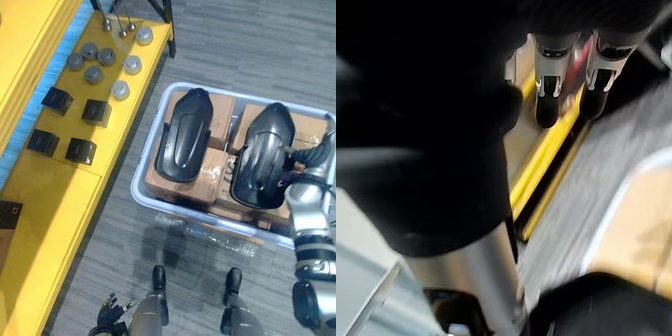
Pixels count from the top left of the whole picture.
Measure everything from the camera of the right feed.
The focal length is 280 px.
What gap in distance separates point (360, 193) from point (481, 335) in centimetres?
8.5

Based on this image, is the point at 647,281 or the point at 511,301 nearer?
the point at 511,301

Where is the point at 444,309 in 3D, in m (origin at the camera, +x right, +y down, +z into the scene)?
(-0.023, 0.056, 0.111)

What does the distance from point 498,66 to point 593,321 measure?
21.1cm

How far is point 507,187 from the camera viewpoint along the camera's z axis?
95 millimetres

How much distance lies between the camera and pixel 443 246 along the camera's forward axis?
88mm

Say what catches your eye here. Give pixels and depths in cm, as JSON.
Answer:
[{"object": "housing", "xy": [627, 330], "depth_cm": 18.8}]

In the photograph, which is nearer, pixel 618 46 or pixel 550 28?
pixel 550 28

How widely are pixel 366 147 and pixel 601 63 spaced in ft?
0.347

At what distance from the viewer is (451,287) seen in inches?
4.15

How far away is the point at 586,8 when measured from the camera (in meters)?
0.072

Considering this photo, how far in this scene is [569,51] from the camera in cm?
13.2

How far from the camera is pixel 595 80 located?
5.47 inches

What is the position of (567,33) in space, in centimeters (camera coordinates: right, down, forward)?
(1.9, -4.1, 8.2)

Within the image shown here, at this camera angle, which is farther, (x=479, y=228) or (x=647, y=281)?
(x=647, y=281)

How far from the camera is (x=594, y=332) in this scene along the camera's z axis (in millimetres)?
202

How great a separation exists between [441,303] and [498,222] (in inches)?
1.69

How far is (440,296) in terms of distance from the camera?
10.9 centimetres
